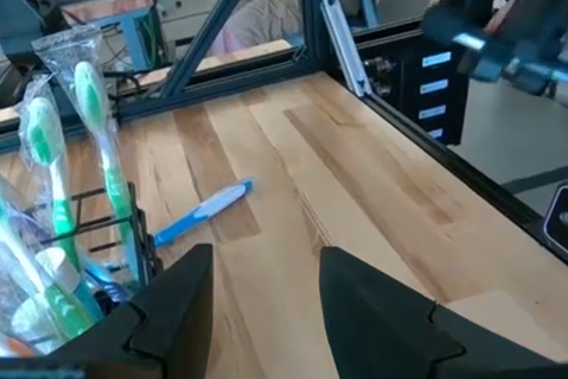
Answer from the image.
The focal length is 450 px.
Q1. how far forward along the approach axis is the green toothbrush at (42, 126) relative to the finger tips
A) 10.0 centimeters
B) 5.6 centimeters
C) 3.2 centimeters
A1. A)

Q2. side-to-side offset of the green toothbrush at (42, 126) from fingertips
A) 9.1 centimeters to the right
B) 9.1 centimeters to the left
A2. B)

